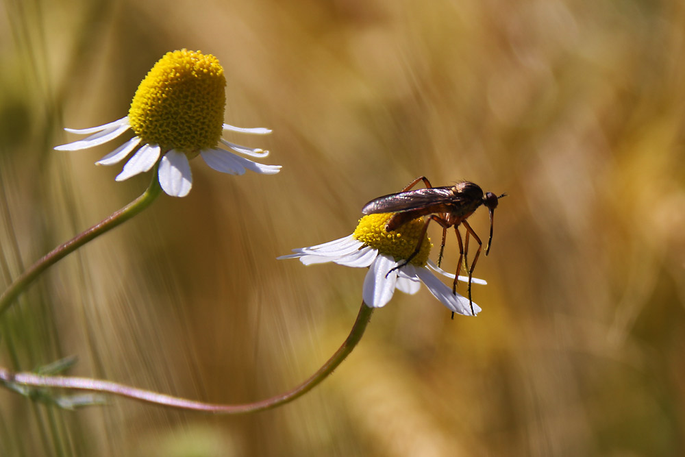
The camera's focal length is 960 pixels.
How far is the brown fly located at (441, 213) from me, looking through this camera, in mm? 86 millimetres
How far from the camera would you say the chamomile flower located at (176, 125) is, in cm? 7.9 centimetres
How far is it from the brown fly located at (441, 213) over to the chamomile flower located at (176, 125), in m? 0.025 metres
